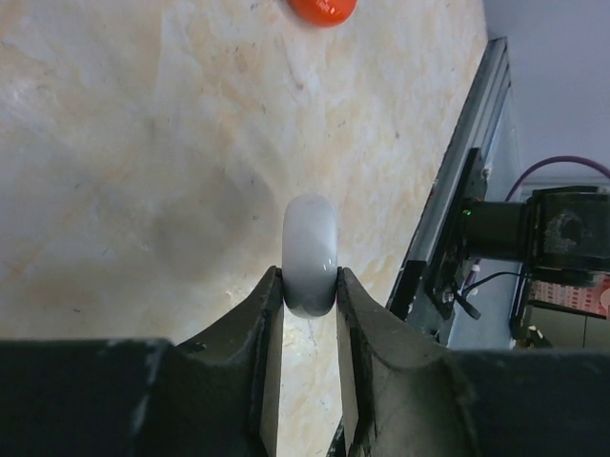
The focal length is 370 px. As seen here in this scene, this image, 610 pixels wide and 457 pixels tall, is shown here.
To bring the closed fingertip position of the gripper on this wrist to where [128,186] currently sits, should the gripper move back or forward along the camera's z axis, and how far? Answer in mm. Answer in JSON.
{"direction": "back", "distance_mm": 23}

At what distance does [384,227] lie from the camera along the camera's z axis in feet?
0.921

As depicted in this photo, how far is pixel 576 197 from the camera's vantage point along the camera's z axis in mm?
314

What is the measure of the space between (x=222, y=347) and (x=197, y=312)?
0.275 feet

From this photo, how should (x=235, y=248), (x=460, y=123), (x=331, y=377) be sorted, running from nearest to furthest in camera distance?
(x=235, y=248)
(x=331, y=377)
(x=460, y=123)

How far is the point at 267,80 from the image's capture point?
0.567ft

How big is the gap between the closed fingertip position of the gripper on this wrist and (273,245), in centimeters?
4.3

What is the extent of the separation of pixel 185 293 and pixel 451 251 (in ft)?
0.986

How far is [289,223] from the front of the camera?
13.9cm

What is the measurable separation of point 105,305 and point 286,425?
130 millimetres

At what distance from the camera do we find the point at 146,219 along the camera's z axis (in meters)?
0.132

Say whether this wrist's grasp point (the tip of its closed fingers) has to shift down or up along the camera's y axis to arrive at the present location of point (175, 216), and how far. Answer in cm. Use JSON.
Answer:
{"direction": "up", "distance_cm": 2.4}

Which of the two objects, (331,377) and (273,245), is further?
(331,377)

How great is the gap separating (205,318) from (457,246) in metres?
0.308

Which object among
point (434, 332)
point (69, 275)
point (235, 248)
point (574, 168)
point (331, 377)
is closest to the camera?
point (69, 275)

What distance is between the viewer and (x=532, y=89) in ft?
1.855

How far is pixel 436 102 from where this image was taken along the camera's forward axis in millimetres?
344

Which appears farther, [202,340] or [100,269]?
[100,269]

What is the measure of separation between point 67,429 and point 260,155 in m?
0.153

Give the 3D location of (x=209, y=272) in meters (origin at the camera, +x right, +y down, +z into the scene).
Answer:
(-0.042, 0.018, 0.156)

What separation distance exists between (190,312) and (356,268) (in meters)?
0.131

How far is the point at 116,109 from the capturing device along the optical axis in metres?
0.121

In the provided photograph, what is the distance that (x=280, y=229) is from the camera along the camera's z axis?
0.189 metres

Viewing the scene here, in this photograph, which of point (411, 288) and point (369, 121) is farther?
point (411, 288)

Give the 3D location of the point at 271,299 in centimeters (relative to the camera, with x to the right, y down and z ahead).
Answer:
(-1.2, 2.1, 11.2)

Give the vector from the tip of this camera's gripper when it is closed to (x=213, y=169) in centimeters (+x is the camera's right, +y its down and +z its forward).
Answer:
(-4.1, -4.4, 0.4)

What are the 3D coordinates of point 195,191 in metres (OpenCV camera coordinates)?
(-0.045, -0.015, 0.147)
